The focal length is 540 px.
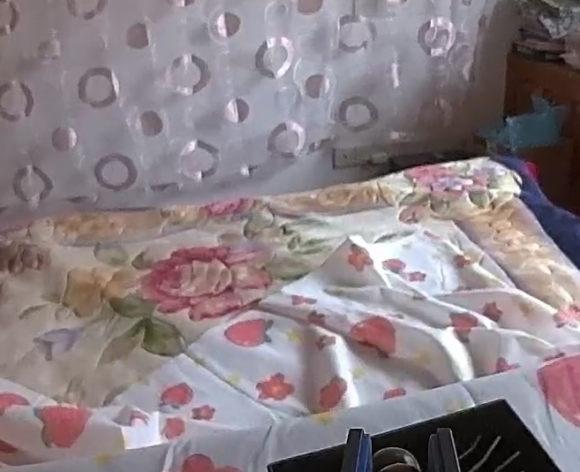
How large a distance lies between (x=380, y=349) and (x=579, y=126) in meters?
1.385

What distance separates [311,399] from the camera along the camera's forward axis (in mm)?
717

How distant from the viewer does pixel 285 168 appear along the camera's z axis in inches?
82.80

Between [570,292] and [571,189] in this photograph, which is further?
[571,189]

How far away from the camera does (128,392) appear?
0.774 m

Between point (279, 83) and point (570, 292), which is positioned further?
point (279, 83)

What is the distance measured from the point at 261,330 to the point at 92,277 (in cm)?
41.2

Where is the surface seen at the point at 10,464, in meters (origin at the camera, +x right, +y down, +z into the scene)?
(-0.365, 0.263, 0.574)

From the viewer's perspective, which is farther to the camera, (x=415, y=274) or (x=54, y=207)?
(x=54, y=207)

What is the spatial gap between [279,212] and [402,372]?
2.034 feet

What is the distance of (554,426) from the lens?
0.981ft

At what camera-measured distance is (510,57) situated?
6.630 ft

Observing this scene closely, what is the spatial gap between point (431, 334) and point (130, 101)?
1.501 meters

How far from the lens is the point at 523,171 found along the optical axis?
1357mm

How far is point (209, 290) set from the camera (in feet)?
3.311

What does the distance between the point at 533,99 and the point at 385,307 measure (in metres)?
1.428

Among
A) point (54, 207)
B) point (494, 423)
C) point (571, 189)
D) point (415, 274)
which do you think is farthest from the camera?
point (54, 207)

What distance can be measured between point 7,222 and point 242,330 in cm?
148.7

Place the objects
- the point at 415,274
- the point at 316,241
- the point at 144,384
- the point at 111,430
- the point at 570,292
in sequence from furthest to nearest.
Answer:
the point at 316,241, the point at 415,274, the point at 570,292, the point at 144,384, the point at 111,430

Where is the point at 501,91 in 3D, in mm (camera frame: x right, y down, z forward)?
(853, -625, 2092)

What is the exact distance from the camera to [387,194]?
129.5cm

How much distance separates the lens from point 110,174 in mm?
1956

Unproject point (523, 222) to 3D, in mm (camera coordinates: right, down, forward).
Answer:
(505, -38, 1112)
